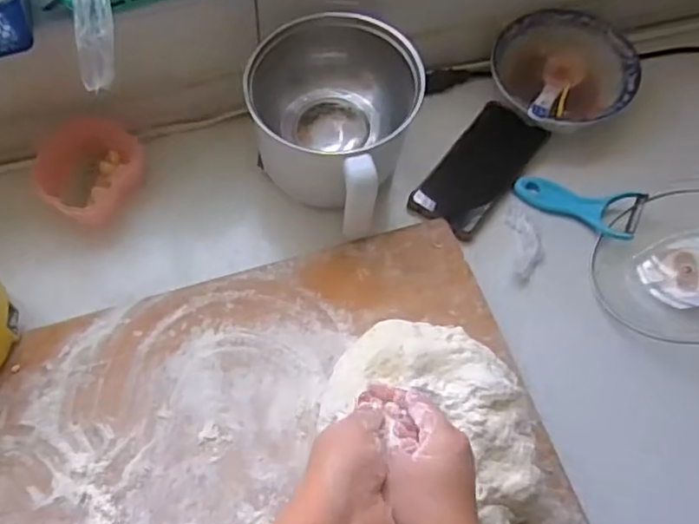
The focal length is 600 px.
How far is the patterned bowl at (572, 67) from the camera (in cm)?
67.0
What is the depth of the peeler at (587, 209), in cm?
63.1
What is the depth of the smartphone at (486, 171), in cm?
66.0
